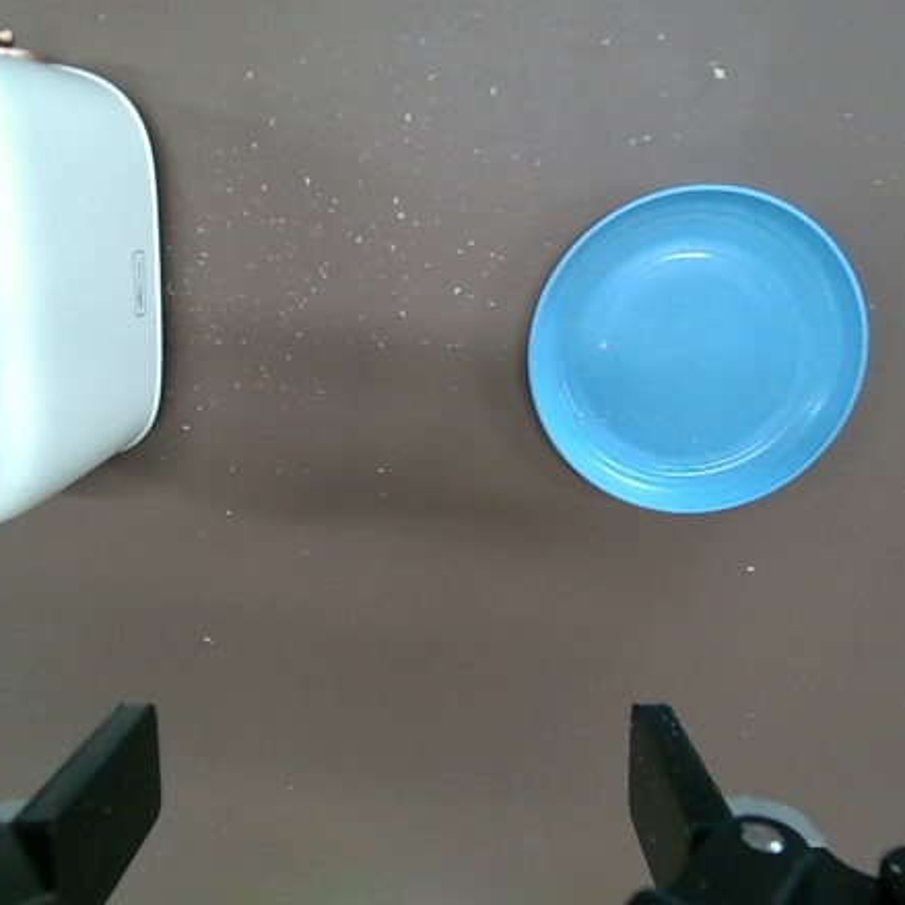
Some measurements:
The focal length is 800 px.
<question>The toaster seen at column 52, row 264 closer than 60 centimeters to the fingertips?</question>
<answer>Yes</answer>
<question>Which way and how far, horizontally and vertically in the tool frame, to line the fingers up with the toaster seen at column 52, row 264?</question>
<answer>17.1 centimeters left; 11.5 centimeters up</answer>
